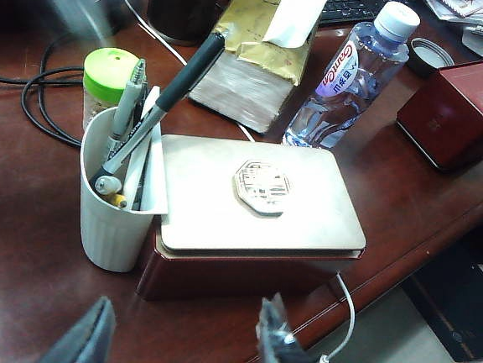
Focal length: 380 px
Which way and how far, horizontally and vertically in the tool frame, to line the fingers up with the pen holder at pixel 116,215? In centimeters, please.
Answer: left by 5.5, down by 6.6
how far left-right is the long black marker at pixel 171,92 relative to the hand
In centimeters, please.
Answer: left by 2.5
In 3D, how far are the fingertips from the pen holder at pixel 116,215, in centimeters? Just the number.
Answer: 14.3
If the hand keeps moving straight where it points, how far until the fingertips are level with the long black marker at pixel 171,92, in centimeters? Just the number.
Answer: 16.6
